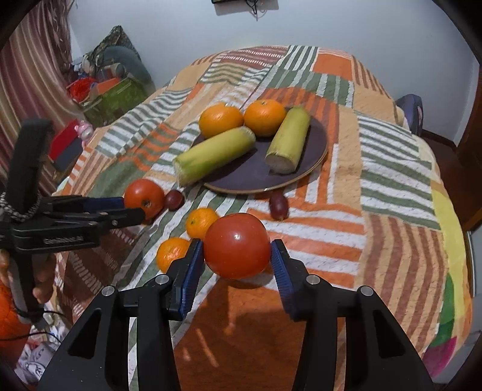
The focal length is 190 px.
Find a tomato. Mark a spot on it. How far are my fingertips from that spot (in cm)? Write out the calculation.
Where the fingertips would meet: at (237, 251), depth ≈ 12.9 cm
Tomato: at (236, 241), depth ≈ 10.5 cm
Ahead = object depth - fingertip depth = 10.5 - 12.9 = -2.4 cm
Right of the fingertips ≈ 0.0 cm
Down from the fingertips ≈ -1.3 cm
Total distance = sqrt(ahead^2 + right^2 + down^2) = sqrt((-2.4)^2 + 0.0^2 + (-1.3)^2) = 2.7 cm
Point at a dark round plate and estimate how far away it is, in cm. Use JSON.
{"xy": [246, 175], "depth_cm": 21.6}
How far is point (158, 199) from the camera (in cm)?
19.4
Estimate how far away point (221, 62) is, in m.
0.437
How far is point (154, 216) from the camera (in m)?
0.200
